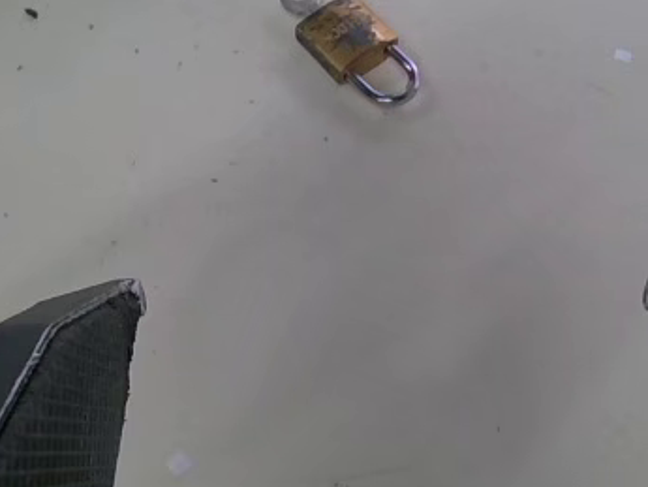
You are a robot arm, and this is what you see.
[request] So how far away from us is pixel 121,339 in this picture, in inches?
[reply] 3.7 inches
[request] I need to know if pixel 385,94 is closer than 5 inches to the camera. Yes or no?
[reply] no
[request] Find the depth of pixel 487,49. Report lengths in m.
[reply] 0.218 meters
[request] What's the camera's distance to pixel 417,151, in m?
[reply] 0.202 meters
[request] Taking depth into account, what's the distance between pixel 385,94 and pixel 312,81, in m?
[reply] 0.022 meters
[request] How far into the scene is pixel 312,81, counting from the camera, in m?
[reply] 0.214 meters
